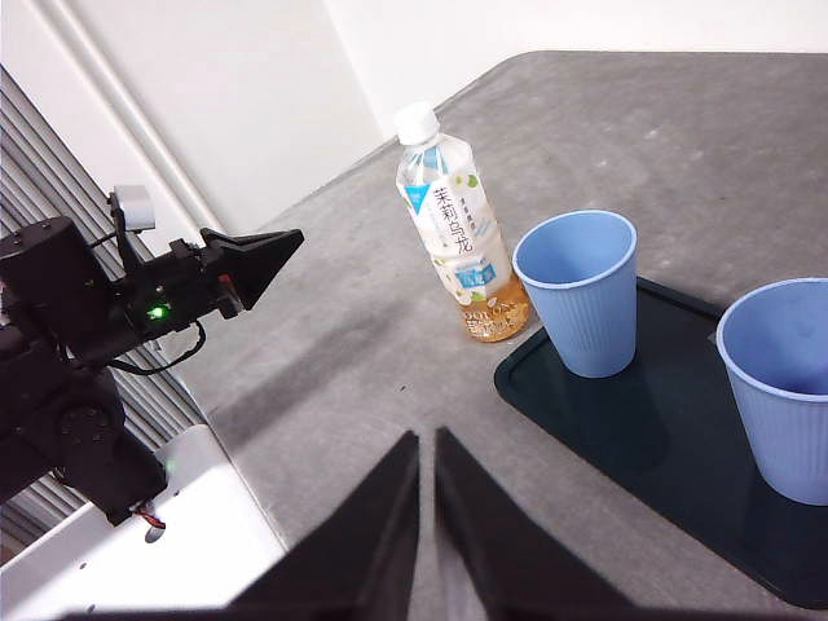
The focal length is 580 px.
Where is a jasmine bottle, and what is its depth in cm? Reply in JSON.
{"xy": [461, 245], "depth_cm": 43.4}
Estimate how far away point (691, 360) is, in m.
0.421
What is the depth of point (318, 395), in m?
0.548
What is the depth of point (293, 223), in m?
0.848
